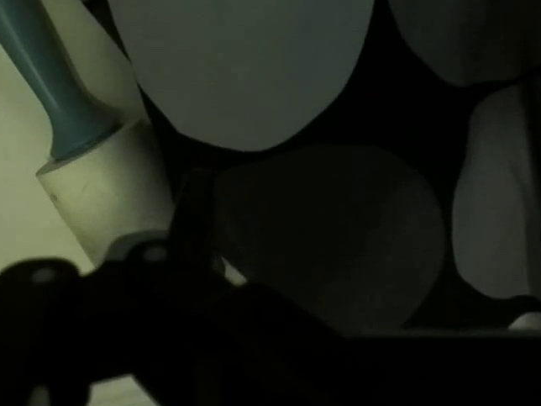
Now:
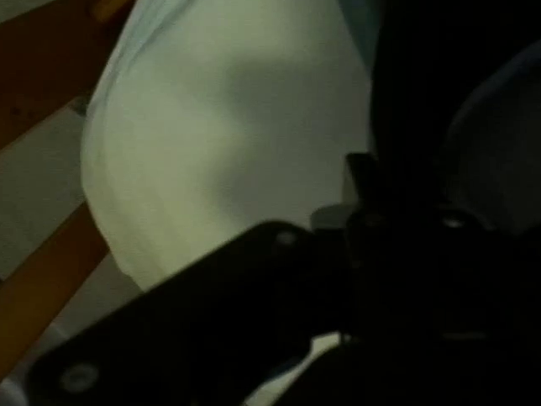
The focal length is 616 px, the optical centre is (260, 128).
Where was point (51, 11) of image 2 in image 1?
out of view
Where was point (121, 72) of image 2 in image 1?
out of view
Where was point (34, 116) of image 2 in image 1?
out of view
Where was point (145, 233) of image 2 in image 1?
out of view
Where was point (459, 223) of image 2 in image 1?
on the gripper
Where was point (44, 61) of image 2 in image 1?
out of view
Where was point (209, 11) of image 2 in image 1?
out of view
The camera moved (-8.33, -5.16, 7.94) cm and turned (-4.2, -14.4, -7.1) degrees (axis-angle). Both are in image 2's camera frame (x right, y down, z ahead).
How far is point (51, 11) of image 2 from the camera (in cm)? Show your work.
In image 1: out of view, so can't triangulate
Depth by eye: about 50.2 cm
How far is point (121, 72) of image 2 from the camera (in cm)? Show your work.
In image 1: out of view, so can't triangulate
Depth by eye: about 33.8 cm
